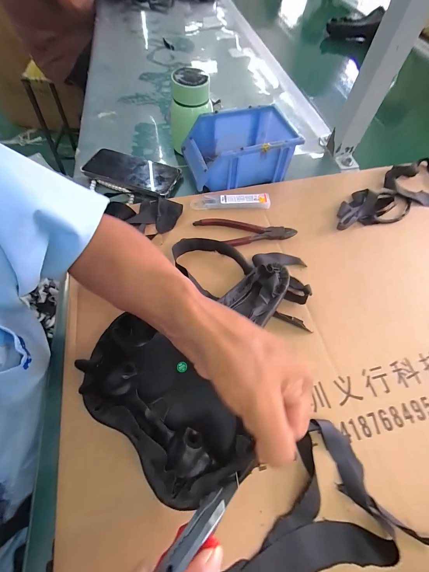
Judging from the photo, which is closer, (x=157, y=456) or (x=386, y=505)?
(x=157, y=456)

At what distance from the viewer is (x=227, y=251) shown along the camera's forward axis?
0.336 m

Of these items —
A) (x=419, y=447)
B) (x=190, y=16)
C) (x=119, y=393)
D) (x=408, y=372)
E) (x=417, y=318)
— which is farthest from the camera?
(x=190, y=16)

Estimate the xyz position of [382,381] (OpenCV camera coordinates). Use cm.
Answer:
(18.8, 10.7, 26.7)

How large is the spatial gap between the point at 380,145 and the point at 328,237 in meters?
1.006

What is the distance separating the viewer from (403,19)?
314 mm

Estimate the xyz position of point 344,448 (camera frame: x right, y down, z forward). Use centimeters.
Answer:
(12.7, 15.9, 23.3)

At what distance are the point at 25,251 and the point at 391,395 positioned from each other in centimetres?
37.6

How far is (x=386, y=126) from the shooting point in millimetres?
971

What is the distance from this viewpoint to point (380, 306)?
319mm

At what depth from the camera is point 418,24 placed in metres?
0.324

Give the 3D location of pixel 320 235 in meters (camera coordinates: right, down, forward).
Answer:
(0.163, -0.078, 0.367)

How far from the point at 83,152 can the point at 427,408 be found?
2.185ft

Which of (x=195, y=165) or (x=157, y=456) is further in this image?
(x=195, y=165)

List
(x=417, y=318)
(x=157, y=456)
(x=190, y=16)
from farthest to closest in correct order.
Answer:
(x=190, y=16)
(x=417, y=318)
(x=157, y=456)

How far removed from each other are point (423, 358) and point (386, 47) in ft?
1.410

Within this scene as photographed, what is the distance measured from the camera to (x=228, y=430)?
0.705 feet

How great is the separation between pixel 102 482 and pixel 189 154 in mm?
479

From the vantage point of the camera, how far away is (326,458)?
23.2 cm

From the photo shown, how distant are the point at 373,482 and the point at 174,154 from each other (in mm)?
568

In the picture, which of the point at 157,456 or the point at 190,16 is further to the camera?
the point at 190,16

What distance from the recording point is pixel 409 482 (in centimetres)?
22.3

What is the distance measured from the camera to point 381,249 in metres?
0.366
